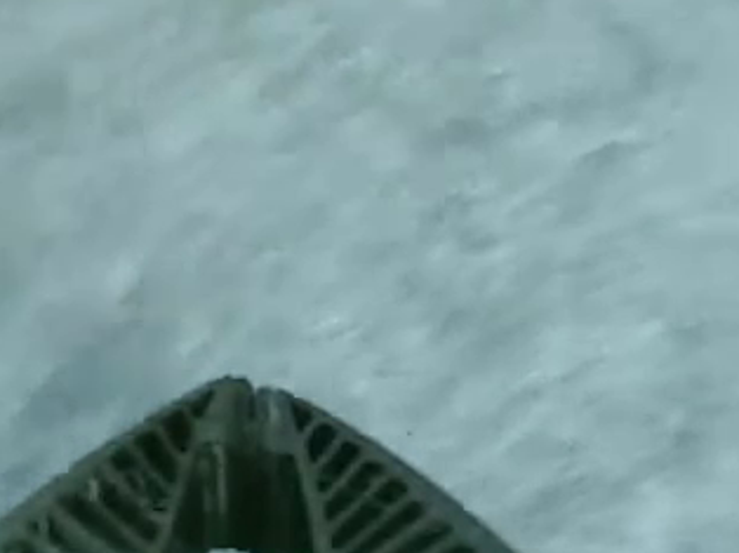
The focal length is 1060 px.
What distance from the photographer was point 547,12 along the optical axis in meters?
0.166

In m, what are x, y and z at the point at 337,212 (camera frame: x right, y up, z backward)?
(-0.005, 0.010, -0.160)

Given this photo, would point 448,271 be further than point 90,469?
Yes

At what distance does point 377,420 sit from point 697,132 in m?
0.064

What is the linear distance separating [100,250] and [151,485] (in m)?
0.061

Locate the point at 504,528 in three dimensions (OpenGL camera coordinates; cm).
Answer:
(1.8, -3.4, -14.9)

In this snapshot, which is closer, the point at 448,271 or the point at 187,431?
the point at 187,431

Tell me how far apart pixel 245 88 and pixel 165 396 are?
1.95 inches

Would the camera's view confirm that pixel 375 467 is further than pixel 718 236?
No

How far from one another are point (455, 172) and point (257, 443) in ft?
0.197

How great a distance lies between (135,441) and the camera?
0.366 feet

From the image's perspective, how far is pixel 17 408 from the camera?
156mm

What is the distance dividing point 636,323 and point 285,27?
7.1 cm

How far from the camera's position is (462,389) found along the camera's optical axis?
153mm

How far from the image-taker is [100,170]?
164 millimetres

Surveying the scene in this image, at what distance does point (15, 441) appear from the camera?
15.5cm

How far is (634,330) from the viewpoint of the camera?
0.506ft

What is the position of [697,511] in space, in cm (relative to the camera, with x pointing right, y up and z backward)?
(4.4, -3.2, -14.8)

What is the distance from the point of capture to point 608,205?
15.9 centimetres

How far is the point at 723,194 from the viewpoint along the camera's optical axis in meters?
0.158
